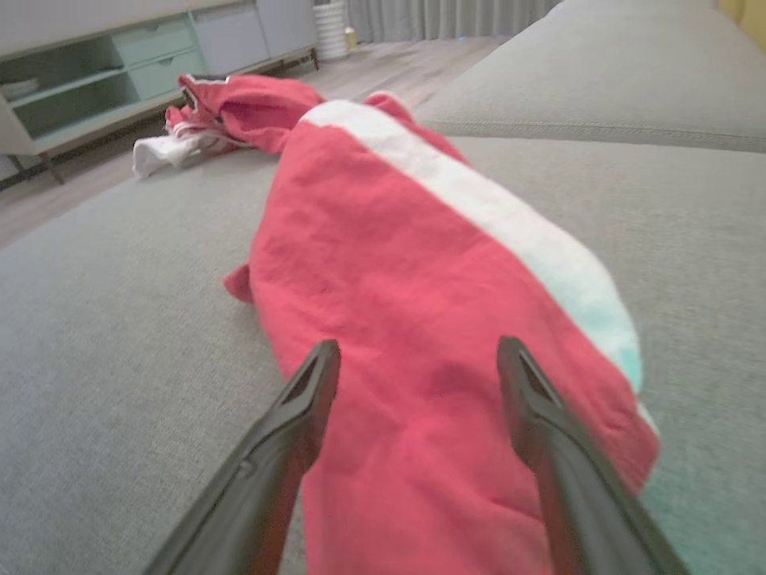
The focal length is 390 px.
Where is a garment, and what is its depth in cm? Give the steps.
Position in the image: (409, 266)
Endpoints: (277, 362), (602, 266)
Size in the image = √((602 - 277)² + (362 - 266)²) = 339 px
Real size ≈ 11.2 cm
Distance from the camera = focal length × real size / size in the image = 390 × 11.2 / 339 = 12.9 cm
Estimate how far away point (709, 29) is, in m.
0.76
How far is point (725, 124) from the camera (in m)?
0.45
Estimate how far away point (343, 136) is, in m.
0.16
